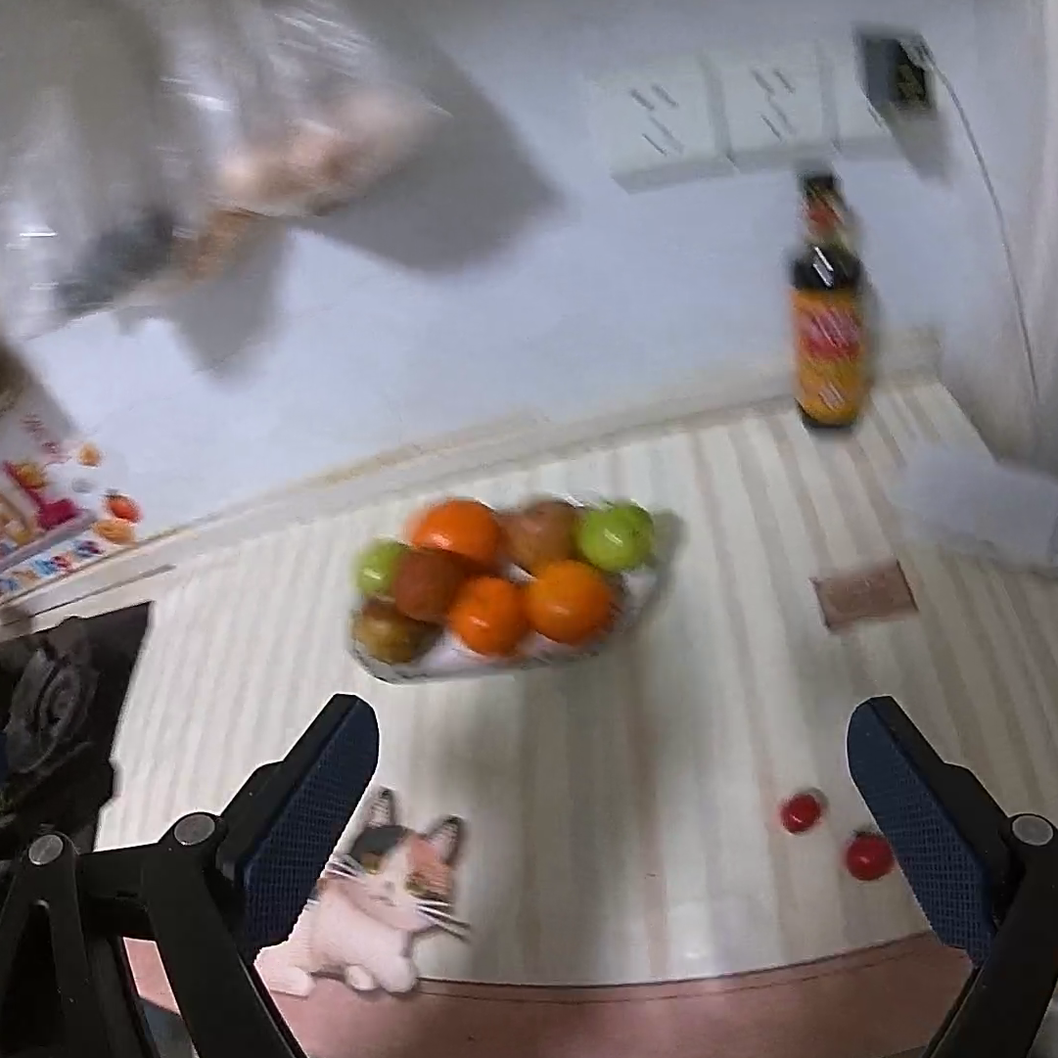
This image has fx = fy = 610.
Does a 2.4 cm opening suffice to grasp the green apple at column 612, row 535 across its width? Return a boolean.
false

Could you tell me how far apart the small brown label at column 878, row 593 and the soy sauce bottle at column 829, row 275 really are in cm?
24.5 cm

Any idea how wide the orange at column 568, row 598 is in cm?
6.2 cm

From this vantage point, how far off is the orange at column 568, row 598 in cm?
42.1 cm

